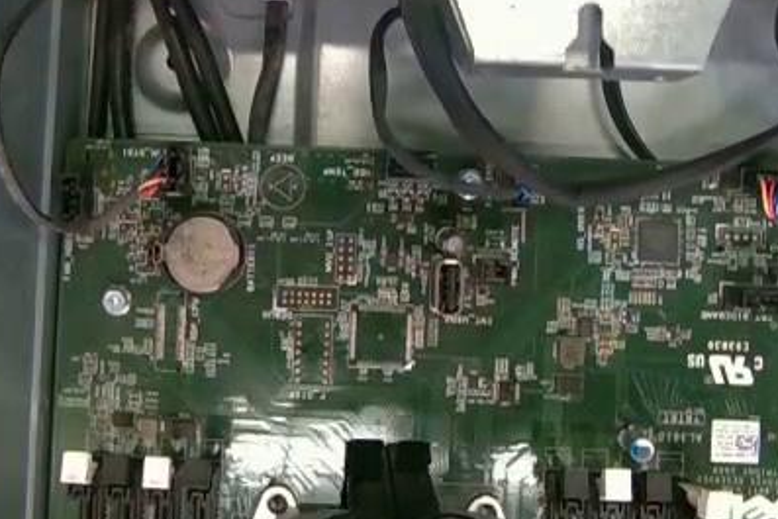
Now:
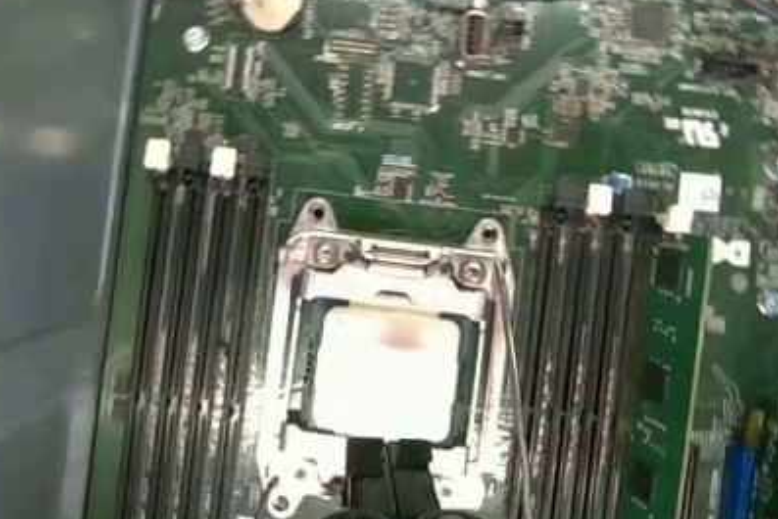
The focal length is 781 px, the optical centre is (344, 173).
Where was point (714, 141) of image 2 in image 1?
[747, 378]
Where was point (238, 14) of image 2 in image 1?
[164, 271]
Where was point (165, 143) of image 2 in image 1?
[83, 455]
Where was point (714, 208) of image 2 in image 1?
[754, 459]
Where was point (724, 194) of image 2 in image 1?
[764, 441]
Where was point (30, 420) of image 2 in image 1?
out of view
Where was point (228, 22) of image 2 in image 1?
[153, 278]
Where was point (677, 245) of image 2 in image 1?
out of view
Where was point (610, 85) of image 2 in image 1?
[618, 320]
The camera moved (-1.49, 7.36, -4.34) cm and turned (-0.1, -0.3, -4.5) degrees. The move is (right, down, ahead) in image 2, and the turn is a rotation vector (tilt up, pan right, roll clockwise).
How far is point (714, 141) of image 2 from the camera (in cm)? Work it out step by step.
Same point in image 1: (747, 378)
Lens distortion: small
Without the rotation = (747, 378) rotated by (0.1, 0.3, 4.5) degrees = (735, 408)
Parallax in y = 408 - 141 = 267 px
Pixels from centre = 408 - 173 = 235 px
Depth = (focal length × move down - pixels from centre × move ahead) / parallax = (781 × 7.36 - 235 × (-4.34)) / 267 = (5748.16 - (-1019.9)) / 267 = 6768.06 / 267 = 25.3 cm
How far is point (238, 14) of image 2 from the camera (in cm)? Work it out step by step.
Same point in image 1: (164, 271)
Lens distortion: small
Without the rotation = (164, 271) rotated by (0.1, 0.3, 4.5) degrees = (161, 255)
Parallax in y = 255 - 14 = 241 px
Pixels from centre = 255 - 173 = 82 px
Depth = (focal length × move down - pixels from centre × move ahead) / parallax = (781 × 7.36 - 82 × (-4.34)) / 241 = (5748.16 - (-355.88)) / 241 = 6104.04 / 241 = 25.3 cm
